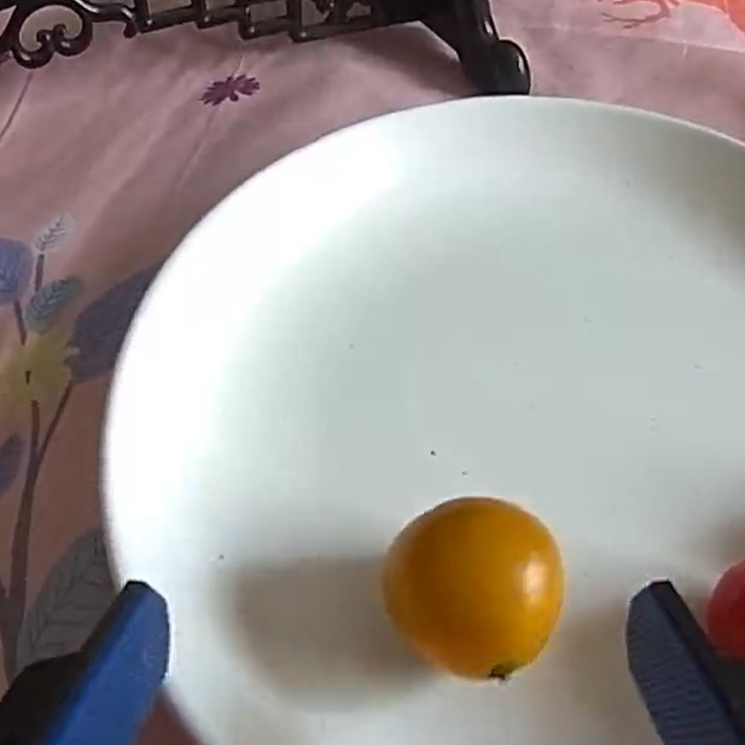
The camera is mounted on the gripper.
Operator: Would a robot that picked up the smooth yellow-orange fruit at column 471, row 577 and carried it to the white plate at column 612, row 321 need to move it farther from the camera or closer to the camera?
Robot: farther
Operator: Is the width of the smooth yellow-orange fruit at column 471, row 577 greater than 20 millimetres?
Robot: Yes
Operator: If the robot picked up the white plate at column 612, row 321, which horizontal direction would it need to carry it to reach the smooth yellow-orange fruit at column 471, row 577?
Robot: left
